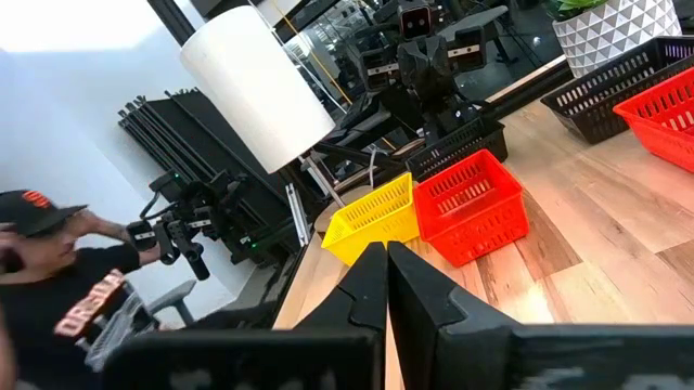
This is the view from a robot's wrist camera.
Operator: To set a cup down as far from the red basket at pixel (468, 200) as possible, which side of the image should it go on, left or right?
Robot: Left
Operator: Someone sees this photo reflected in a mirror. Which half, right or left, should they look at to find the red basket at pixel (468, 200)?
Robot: Left
